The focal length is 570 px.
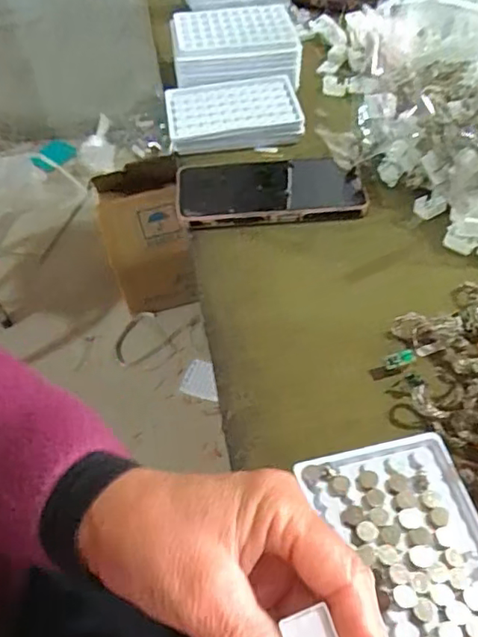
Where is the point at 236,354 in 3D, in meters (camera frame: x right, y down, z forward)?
(-0.001, 0.028, 0.417)

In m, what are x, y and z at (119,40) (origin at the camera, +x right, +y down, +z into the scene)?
(-0.309, -0.726, 1.614)

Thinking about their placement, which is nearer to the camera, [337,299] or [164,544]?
[164,544]

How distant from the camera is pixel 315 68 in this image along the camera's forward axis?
0.702 m

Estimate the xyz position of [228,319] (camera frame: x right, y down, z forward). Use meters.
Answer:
(-0.008, 0.002, 0.441)

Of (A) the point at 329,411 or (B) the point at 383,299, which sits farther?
(B) the point at 383,299

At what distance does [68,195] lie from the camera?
1727 mm

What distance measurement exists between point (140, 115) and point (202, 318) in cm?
80.7

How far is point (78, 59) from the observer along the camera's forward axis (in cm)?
165.7

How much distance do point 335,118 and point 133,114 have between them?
53.98 inches

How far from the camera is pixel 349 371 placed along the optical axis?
39.9 centimetres

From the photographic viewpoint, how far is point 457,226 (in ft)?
1.530

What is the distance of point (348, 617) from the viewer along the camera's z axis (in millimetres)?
199

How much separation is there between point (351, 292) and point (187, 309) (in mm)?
955

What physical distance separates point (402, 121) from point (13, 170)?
4.631ft

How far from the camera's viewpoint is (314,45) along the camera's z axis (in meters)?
0.729

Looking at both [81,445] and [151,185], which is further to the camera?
[151,185]

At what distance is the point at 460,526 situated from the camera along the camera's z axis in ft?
0.989

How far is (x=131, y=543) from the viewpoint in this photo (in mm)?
210

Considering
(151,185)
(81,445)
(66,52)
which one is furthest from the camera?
(66,52)

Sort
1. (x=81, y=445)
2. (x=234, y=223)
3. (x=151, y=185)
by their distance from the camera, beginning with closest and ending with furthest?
(x=81, y=445)
(x=234, y=223)
(x=151, y=185)

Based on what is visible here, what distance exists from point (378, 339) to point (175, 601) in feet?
0.884

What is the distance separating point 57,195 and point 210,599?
1675mm
